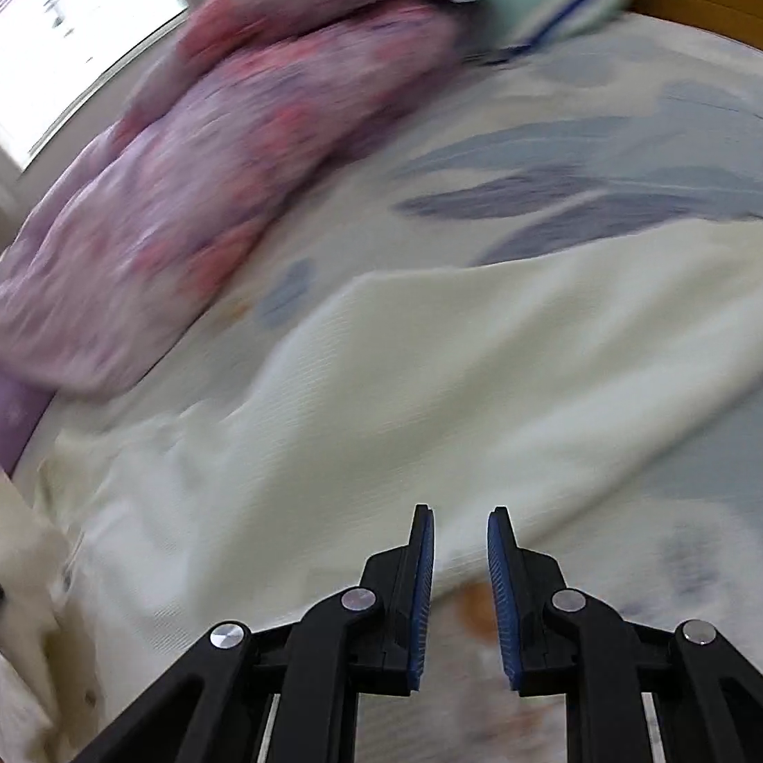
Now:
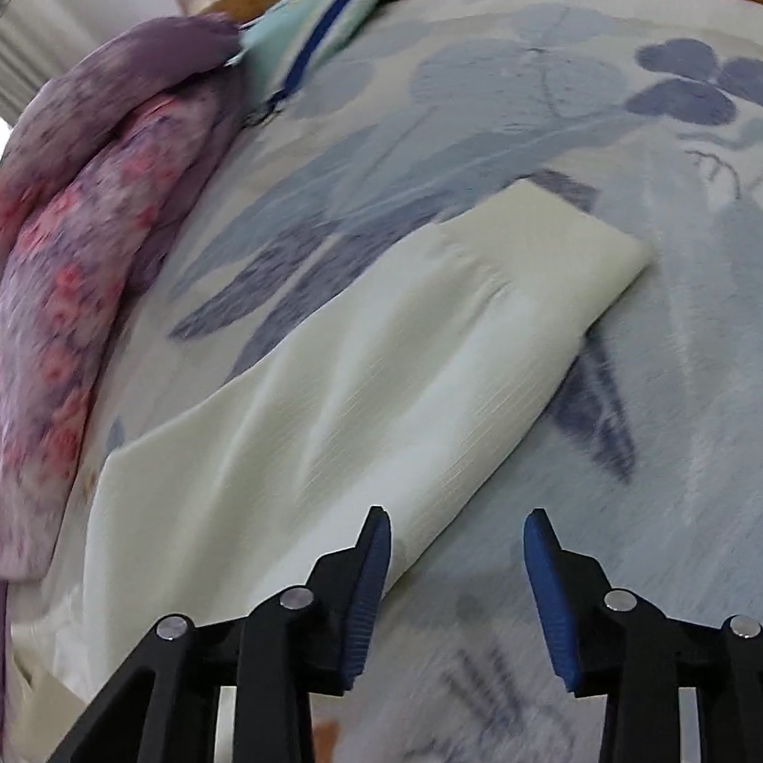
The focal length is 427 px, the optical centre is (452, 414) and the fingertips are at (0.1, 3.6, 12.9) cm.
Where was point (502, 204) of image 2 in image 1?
[748, 230]
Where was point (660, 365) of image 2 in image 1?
out of view
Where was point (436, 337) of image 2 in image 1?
[710, 298]
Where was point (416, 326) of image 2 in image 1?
[697, 285]
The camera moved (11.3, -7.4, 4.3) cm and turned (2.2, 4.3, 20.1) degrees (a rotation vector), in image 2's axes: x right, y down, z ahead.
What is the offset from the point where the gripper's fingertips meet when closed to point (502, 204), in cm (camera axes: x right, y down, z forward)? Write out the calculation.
Same point in image 1: (748, 230)
Lens distortion: too large to triangulate
Depth ≈ 21.1 cm
Right of the camera ≈ 2.7 cm
Down from the camera ≈ -11.4 cm
From the fingertips = (right, down, depth) - fingertips = (2.7, -11.4, 21.1) - (0.1, 3.6, 12.9) = (2.6, -15.0, 8.2) cm
If I closed now, would that point be between the fingertips? no
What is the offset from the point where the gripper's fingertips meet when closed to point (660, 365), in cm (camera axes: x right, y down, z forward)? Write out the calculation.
Same point in image 1: out of view, so can't triangulate
Depth ≈ 16.6 cm
Right of the camera ≈ 8.9 cm
Down from the camera ≈ -2.1 cm
From the fingertips = (right, down, depth) - fingertips = (8.9, -2.1, 16.6) - (0.1, 3.6, 12.9) = (8.8, -5.7, 3.7) cm
If I closed now, would that point be between the fingertips? no
